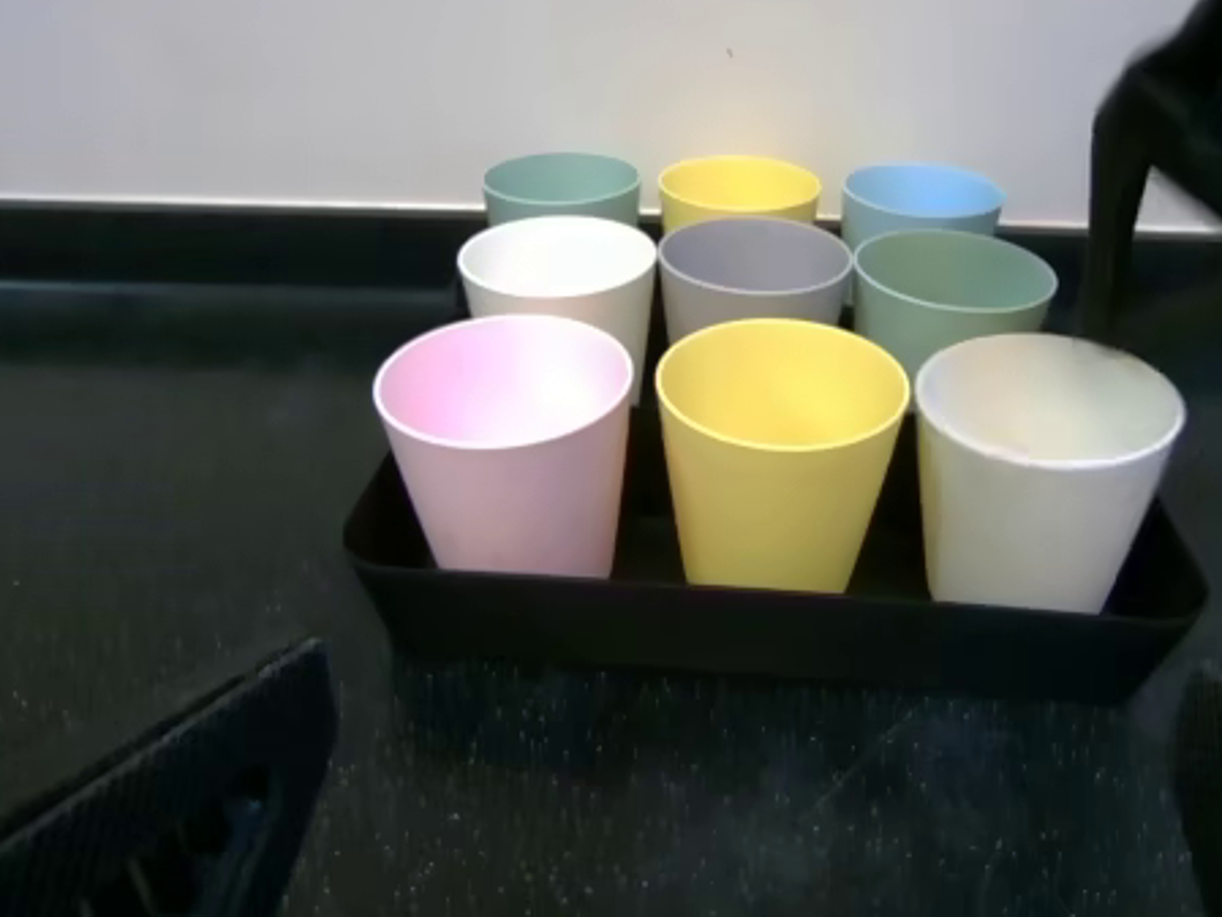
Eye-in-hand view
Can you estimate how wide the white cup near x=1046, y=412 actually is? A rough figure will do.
6 cm

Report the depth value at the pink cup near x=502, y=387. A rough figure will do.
29 cm

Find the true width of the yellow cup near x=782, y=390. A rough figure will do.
6 cm

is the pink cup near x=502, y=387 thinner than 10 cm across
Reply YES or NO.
YES

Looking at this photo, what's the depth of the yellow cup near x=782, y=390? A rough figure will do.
30 cm

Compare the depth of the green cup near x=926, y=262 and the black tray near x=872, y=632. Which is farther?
The green cup

